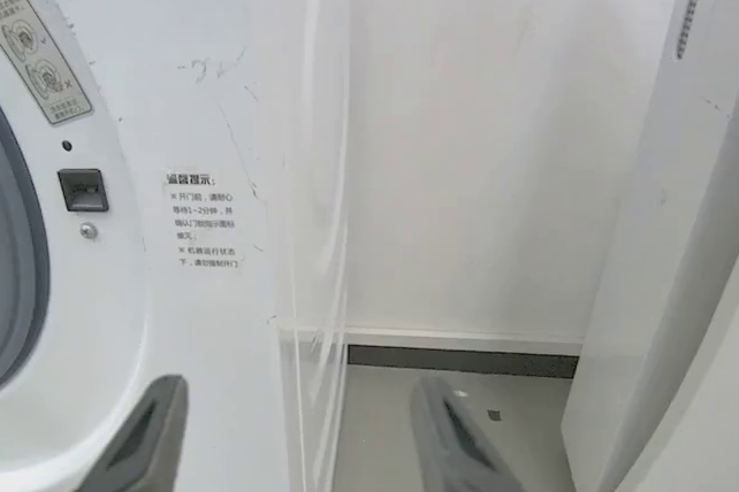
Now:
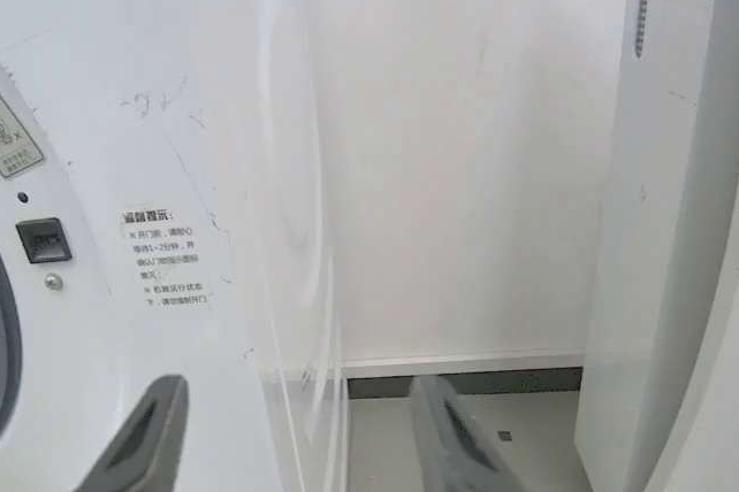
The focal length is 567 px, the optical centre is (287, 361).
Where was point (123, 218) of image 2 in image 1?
[167, 179]
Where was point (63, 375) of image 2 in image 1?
[88, 320]
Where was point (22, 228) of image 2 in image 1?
[63, 175]
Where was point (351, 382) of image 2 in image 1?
[351, 348]
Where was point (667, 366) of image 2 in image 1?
[661, 366]
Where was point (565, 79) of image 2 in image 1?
[602, 68]
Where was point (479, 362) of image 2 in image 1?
[476, 341]
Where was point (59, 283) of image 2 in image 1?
[94, 232]
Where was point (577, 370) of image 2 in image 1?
[572, 359]
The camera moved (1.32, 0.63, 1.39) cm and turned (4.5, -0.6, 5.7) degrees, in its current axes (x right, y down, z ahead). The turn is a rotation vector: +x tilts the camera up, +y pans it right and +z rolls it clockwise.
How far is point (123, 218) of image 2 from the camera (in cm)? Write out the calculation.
Match in image 1: (167, 179)
Lens distortion: small
With the camera's turn undone = (167, 179) rotated by (-4.5, 0.6, -5.7) degrees = (161, 239)
Disparity in x = 161 - 123 = 38 px
Pixels from centre = 161 - 287 = -126 px
Depth = (focal length * move right - pixels from centre * move ahead) / disparity = (567 * 1.32 - (-126) * 1.39) / 38 = (748.44 - (-175.14)) / 38 = 923.58 / 38 = 24.3 cm
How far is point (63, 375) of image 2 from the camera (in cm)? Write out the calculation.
Match in image 1: (88, 320)
Lens distortion: small
With the camera's turn undone = (88, 320) rotated by (-4.5, 0.6, -5.7) degrees = (94, 384)
Disparity in x = 94 - 63 = 31 px
Pixels from centre = 94 - 287 = -193 px
Depth = (focal length * move right - pixels from centre * move ahead) / disparity = (567 * 1.32 - (-193) * 1.39) / 31 = (748.44 - (-268.27)) / 31 = 1016.71 / 31 = 32.8 cm
